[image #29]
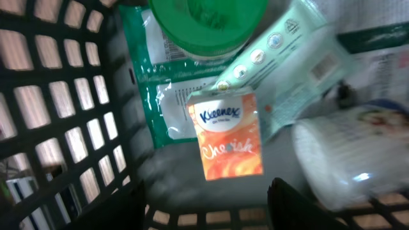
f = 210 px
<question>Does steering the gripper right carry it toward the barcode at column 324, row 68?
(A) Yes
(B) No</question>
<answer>A</answer>
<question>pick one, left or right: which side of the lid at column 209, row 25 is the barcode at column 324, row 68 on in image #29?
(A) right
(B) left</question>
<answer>A</answer>
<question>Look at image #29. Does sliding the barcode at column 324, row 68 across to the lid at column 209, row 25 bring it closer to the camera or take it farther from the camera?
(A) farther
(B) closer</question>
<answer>B</answer>
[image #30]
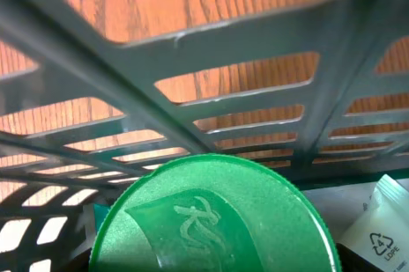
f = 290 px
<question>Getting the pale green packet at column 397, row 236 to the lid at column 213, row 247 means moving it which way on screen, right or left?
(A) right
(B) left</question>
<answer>B</answer>
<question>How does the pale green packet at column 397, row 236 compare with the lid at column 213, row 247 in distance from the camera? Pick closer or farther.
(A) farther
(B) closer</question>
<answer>A</answer>
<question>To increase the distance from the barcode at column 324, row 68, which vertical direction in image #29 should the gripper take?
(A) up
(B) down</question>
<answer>B</answer>
